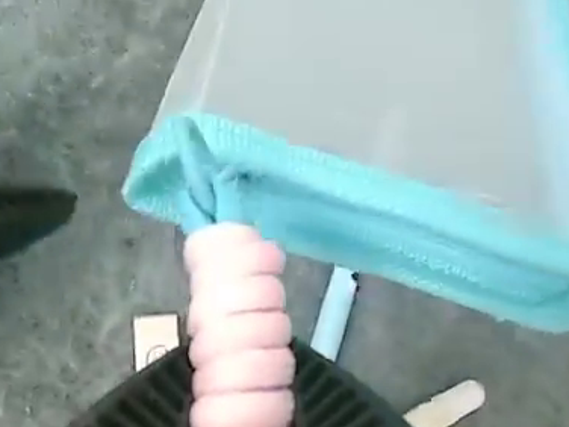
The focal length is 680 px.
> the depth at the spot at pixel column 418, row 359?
about 27.0 centimeters
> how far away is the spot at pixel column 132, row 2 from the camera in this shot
about 27.7 centimeters
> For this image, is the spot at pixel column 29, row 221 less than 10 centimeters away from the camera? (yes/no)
no
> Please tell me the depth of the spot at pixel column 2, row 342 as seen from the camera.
about 25.0 centimeters
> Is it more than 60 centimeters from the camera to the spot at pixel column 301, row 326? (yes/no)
no
